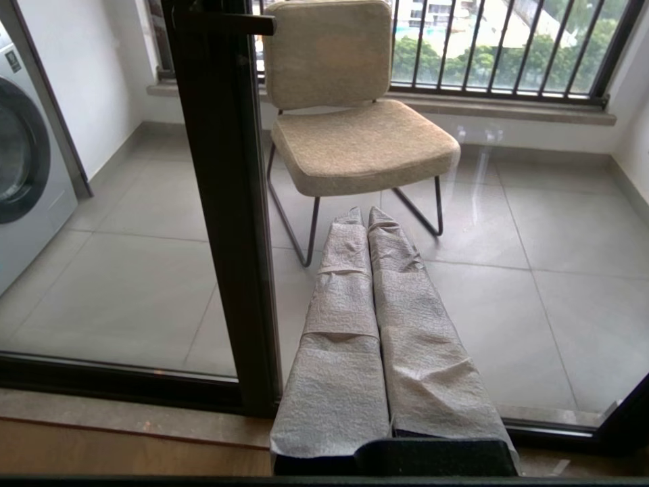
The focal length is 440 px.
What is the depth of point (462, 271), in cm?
171.0
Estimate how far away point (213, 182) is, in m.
0.74
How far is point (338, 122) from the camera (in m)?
1.77
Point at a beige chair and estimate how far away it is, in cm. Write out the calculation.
Pixel: (355, 121)
Edges: (272, 133), (443, 129)
Apparent size = √((443 - 272)² + (133 - 129)²) = 171 px
Real size ≈ 65.5 cm
Depth = focal length · real size / apparent size = 440 · 65.5 / 171 = 168.5 cm
